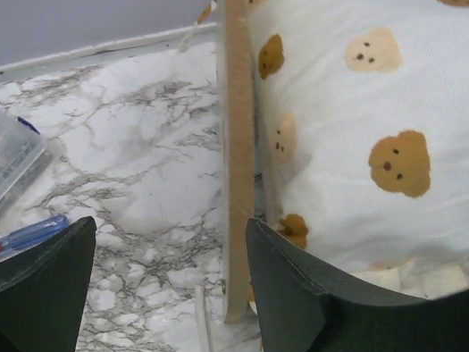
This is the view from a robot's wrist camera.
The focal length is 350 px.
Q1. Which half of the frame is the worse place to drop a tool that must not touch the part of the bear-print cushion located at (360, 46), right or left?
A1. right

Q2. On which side should I place a label so it stays clear of the bear-print cushion located at (360, 46), right or left?
A2. left

